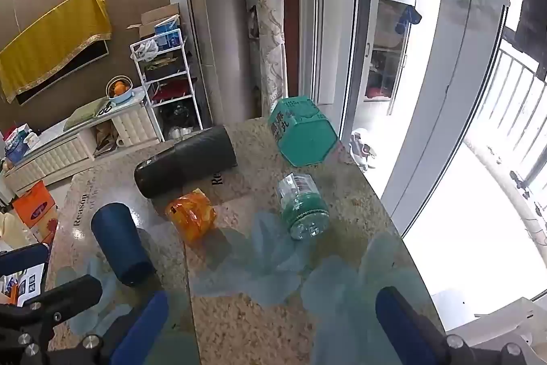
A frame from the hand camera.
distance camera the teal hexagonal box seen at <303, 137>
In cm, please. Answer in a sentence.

The z-distance from the camera to the teal hexagonal box seen at <303, 137> is 40.2 cm.

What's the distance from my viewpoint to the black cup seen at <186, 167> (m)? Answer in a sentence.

In camera coordinates, the black cup seen at <186, 167> has a depth of 0.391 m.

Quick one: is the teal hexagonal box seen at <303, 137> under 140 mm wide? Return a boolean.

True

